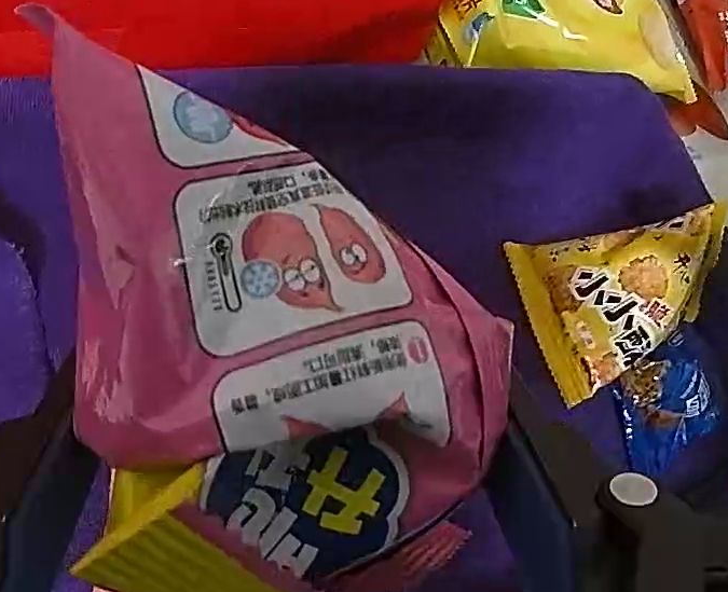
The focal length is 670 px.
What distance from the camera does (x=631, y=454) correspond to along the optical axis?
0.23 meters

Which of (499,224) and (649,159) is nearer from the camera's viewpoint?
(499,224)

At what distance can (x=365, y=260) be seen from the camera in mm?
90

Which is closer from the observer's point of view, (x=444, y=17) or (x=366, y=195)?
(x=366, y=195)

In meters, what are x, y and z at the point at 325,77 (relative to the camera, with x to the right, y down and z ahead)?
(-0.013, -0.078, 0.228)

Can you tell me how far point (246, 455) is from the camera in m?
0.08

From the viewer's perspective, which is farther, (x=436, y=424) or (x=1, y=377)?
(x=1, y=377)

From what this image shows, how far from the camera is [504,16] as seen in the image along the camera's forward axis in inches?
10.70

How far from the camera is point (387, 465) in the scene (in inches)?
3.48

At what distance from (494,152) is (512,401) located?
19.4 cm

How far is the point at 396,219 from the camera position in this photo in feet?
0.82

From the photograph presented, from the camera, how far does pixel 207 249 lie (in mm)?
82

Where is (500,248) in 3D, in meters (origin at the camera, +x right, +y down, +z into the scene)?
(0.055, -0.018, 0.263)

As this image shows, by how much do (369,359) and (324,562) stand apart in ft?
0.10

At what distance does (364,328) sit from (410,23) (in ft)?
0.59

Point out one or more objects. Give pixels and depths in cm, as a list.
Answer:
- yellow-edged packet (214,562): 8.4 cm
- pink packet (289,292): 8.4 cm

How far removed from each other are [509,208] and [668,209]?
8.6cm

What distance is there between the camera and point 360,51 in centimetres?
23.6
